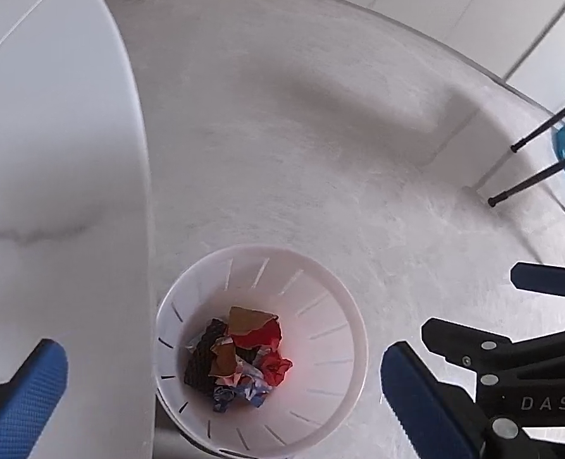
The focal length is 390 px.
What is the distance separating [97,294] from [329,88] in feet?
4.249

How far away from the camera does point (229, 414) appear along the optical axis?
0.552 metres

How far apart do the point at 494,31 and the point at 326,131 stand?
110.2 centimetres

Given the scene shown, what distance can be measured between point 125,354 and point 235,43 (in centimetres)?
136.3

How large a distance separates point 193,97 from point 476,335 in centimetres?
117.1

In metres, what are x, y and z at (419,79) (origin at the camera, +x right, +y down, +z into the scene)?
(0.602, -0.636, 1.512)

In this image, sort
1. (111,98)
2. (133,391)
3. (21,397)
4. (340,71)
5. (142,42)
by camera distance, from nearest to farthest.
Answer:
(21,397) → (133,391) → (111,98) → (142,42) → (340,71)

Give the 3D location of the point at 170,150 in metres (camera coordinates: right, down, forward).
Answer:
(-0.317, -0.229, 1.071)

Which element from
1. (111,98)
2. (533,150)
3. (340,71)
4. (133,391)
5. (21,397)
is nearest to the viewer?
(21,397)

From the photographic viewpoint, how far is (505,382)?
4.70 inches

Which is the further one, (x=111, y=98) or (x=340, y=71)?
(x=340, y=71)

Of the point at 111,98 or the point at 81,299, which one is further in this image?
the point at 111,98

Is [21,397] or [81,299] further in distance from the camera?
[81,299]

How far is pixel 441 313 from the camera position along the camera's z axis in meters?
1.095

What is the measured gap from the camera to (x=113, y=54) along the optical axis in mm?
250

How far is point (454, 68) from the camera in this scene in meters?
1.642

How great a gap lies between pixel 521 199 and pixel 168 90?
142.3 cm

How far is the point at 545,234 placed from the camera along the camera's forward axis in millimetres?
1388

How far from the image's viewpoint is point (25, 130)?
208mm

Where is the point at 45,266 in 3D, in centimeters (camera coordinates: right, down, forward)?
(-12.7, 1.9, 18.1)

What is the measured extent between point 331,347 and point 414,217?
807 millimetres

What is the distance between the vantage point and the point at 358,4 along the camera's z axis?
61.76 inches

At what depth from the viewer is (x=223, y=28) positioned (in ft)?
4.371
